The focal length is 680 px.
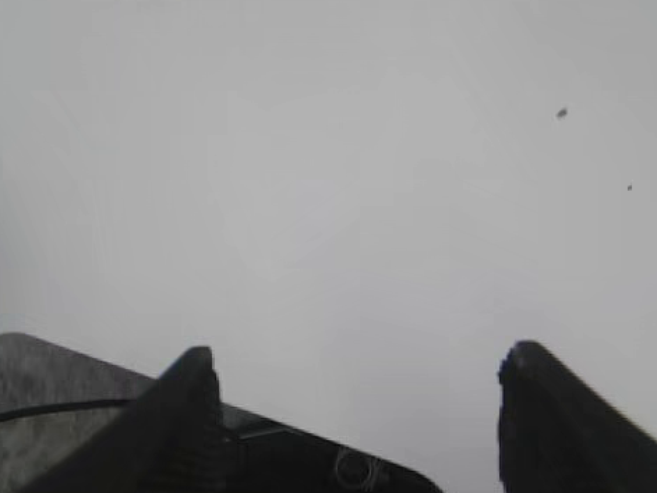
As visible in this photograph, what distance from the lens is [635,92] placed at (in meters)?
0.414

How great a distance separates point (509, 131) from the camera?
43.4 cm

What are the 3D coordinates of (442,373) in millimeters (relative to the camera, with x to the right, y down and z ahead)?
(70, 78, 418)

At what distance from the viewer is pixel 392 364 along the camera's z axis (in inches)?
16.87

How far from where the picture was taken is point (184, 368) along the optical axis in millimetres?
107

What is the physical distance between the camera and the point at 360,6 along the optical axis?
1.580 ft

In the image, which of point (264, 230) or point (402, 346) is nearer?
point (402, 346)

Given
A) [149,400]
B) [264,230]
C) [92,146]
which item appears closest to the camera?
[149,400]

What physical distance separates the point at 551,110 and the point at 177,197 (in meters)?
0.265

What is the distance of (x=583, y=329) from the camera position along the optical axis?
0.398 metres

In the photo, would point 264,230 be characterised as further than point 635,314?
Yes

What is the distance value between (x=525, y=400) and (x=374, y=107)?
0.382 metres

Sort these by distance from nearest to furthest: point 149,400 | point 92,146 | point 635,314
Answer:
point 149,400, point 635,314, point 92,146

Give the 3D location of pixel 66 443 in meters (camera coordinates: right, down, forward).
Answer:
(-0.467, 0.351, 1.272)

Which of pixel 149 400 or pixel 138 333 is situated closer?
pixel 149 400

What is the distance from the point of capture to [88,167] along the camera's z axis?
526mm

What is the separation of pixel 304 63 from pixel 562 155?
0.629ft

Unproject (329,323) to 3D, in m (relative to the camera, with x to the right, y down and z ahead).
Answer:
(0.001, 0.050, 0.446)

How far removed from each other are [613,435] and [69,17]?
1.877 feet

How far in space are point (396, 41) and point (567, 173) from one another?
0.149m

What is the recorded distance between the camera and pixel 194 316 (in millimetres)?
476

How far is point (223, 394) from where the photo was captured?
1.508ft

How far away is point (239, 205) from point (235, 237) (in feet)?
0.075
